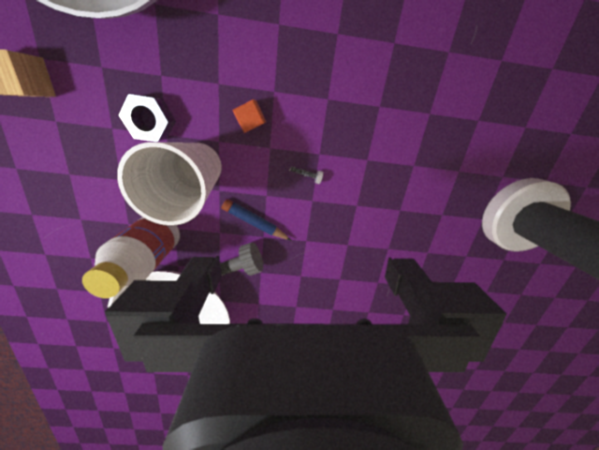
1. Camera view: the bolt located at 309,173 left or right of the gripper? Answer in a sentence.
For alignment with the bolt located at 309,173, the direction of travel is right.
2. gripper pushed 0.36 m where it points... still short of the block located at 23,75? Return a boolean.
False
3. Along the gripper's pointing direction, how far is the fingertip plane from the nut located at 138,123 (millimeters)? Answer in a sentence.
Along where the gripper points, the separation between its tips and the nut located at 138,123 is 164 mm.
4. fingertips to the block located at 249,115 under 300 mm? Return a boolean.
True
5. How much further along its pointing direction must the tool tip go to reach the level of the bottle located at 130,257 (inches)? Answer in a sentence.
Counting only the direction the gripper points, the bottle located at 130,257 is ahead of the jaw tips by 4 in.
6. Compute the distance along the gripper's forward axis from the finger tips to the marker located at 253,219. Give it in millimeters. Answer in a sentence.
For the fingertips to be even with the marker located at 253,219, the arm must advance 162 mm.
